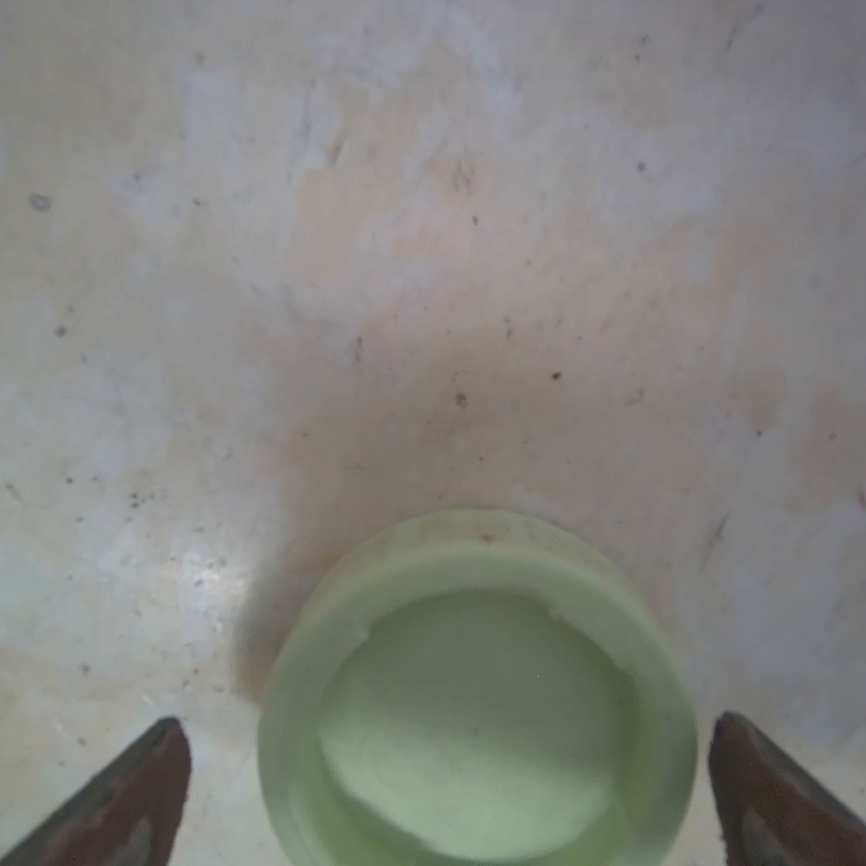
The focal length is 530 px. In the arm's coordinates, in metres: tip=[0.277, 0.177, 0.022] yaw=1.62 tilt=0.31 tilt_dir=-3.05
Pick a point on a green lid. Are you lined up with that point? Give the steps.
Green lid: at (478, 692)
Going straight down, the gripper lands at: (456, 702)
Error right in the picture ≈ 0.004 m
Error up in the picture ≈ 0.002 m
Picture right, in the arm's axes = (cos(yaw), sin(yaw)) = (cos(1.62), sin(1.62)) = (-0.049, 0.999)
Picture up, in the arm's axes = (-sin(yaw), cos(yaw)) = (-0.999, -0.049)
Move = error right × picture right + error up × picture up = 0.004 × (-0.049, 0.999) + 0.002 × (-0.999, -0.049) = (-0.002, 0.004) m
Goal = tip + move = (0.277, 0.177) + (-0.002, 0.004) = (0.275, 0.181) m
Distance to move = √((-0.002)² + 0.004²) = 0.004 m
Lined up (within 0.02 m)? 0.004 < 0.02, so yes
